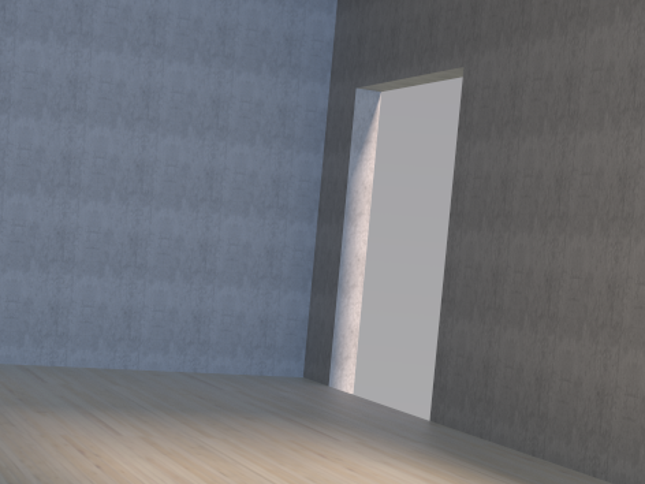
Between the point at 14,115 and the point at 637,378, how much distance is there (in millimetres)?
4445

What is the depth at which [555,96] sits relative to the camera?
6.19 meters

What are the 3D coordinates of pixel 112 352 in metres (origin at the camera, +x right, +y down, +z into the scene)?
(-1.43, 0.75, 8.19)

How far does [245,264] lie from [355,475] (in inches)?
143

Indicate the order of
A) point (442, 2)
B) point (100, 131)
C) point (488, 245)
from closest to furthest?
point (488, 245), point (442, 2), point (100, 131)

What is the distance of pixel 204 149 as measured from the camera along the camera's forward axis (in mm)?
8413

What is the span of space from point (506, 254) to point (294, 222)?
254cm

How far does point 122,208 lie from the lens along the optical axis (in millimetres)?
8183

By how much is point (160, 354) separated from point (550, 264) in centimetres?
324

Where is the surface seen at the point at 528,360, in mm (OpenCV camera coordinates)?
(1049, 605, 6188)

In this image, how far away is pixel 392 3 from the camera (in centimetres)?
796

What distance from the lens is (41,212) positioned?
7.97 m

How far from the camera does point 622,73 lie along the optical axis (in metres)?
5.71

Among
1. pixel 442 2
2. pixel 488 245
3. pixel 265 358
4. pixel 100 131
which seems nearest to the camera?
pixel 488 245

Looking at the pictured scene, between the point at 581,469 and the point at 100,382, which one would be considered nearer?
the point at 581,469

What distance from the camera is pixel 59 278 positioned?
8027 millimetres

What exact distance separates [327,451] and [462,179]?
2034 millimetres

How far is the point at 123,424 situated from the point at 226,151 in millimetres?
3034

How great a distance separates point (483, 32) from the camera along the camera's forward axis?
689cm

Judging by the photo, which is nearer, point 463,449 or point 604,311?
point 604,311

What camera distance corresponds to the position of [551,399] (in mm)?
5973

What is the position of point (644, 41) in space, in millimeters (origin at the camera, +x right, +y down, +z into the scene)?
(1458, -904, 5587)

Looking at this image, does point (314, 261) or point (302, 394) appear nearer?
point (302, 394)
